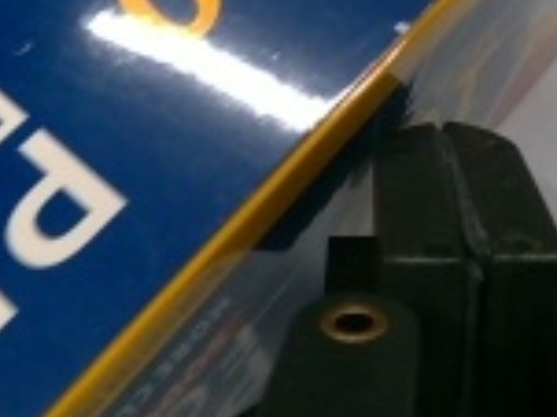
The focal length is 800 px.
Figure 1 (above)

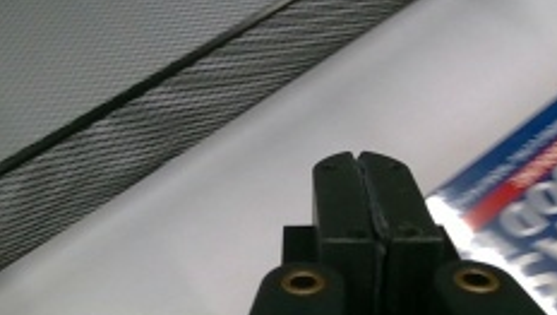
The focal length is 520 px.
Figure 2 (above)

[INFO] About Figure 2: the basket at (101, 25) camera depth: 257 mm
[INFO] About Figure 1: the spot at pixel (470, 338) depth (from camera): 78 mm
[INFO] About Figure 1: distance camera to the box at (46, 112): 85 mm
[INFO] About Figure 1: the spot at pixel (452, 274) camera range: 75 mm
